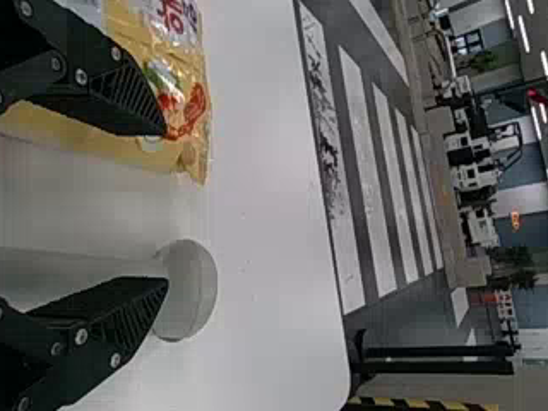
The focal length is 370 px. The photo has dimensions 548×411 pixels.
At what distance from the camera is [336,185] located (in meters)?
2.652

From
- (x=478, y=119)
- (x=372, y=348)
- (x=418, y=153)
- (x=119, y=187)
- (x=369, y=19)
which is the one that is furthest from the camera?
(x=478, y=119)

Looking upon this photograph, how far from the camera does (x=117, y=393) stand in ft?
0.836

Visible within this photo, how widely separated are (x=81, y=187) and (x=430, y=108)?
6847 millimetres

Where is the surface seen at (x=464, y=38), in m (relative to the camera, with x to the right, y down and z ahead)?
(7.012, -6.137, 13.205)

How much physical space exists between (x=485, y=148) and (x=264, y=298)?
32.017 feet

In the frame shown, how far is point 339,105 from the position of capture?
3048 mm

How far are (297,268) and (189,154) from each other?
238 millimetres

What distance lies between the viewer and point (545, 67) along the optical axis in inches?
348.98

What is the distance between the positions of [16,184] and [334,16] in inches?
144.58

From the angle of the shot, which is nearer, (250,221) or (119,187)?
(119,187)

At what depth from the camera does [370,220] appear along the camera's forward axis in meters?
3.158

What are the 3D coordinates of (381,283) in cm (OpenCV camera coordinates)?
(90.1, 65.5, 308.5)

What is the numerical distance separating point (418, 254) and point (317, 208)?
4.321 meters

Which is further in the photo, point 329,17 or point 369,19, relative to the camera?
point 369,19

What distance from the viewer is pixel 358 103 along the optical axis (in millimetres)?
3500

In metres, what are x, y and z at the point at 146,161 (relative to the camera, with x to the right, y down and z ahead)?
(-0.092, -0.032, 0.274)

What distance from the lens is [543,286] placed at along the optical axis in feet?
38.247

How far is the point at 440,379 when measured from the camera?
2247 millimetres

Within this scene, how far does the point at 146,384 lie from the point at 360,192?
9.555 feet

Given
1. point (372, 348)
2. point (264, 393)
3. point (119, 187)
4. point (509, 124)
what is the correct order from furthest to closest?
1. point (509, 124)
2. point (372, 348)
3. point (264, 393)
4. point (119, 187)

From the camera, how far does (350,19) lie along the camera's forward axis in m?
3.831

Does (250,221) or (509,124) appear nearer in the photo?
(250,221)
